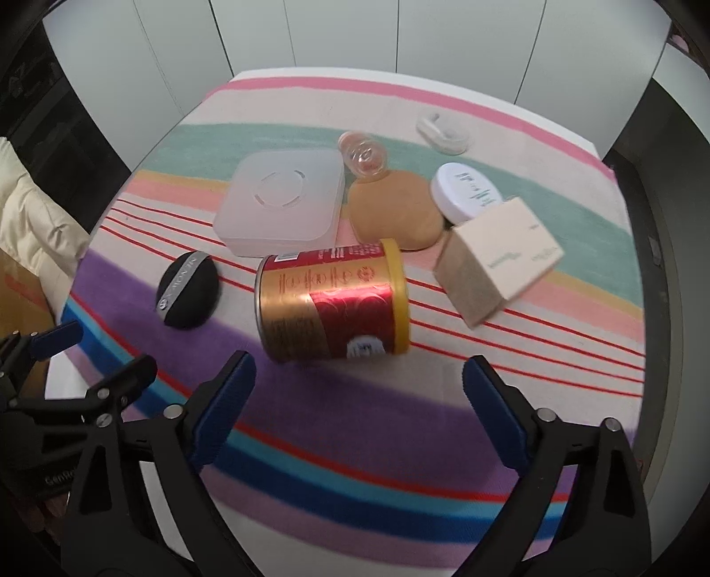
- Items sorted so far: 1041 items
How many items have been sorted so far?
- So far, 1041 items have been sorted.
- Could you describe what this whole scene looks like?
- A gripper with dark fingers and blue pads reaches over a table covered in a colourful striped cloth. On the cloth are a red and gold can lying on its side, a black puff with a strap, a tan round pad, a translucent square box, a round white container, a pale carton and a couple of small clear or white items. White panels stand behind the table.
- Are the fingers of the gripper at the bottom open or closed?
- The gripper is open, with its two fingers spread well apart.
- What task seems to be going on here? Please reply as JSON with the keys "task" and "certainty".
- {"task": "possibly picking up or sorting small items on a table", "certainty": "low"}
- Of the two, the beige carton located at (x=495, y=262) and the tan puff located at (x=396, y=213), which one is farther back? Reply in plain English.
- Comparing the beige carton located at (x=495, y=262) with the tan puff located at (x=396, y=213), the object at greater depth is the tan puff.
